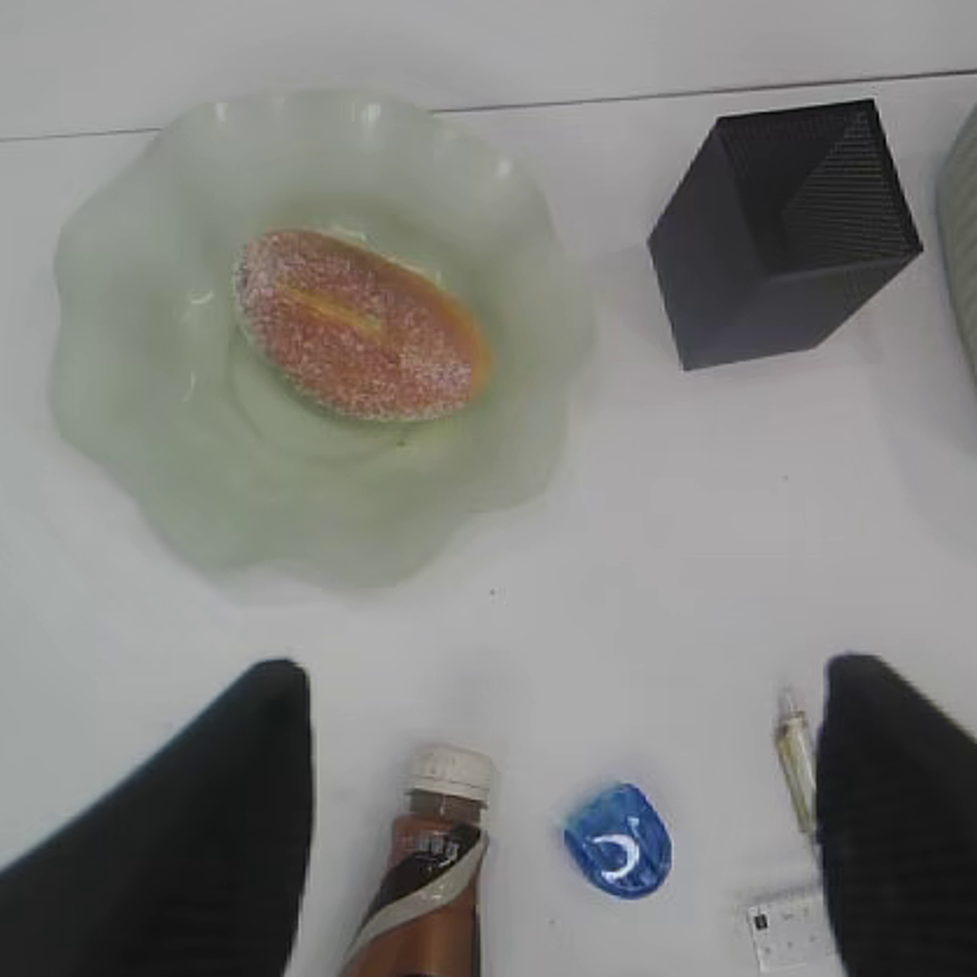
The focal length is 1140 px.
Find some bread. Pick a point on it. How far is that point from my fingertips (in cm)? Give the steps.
Where the fingertips would meet: at (569, 739), depth ≈ 12.0 cm
Bread: at (362, 334), depth ≈ 46.1 cm
Forward = object depth − fingertip depth = 46.1 − 12.0 = 34.1 cm
Right of the fingertips ≈ -7.7 cm
Down from the fingertips ≈ -7.3 cm
Straight-line distance = √(forward² + right² + down²) = √(34.1² + (-7.7)² + (-7.3)²) = 35.7 cm
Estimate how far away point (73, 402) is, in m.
0.443
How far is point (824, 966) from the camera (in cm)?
48.0
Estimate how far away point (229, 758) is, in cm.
9.4
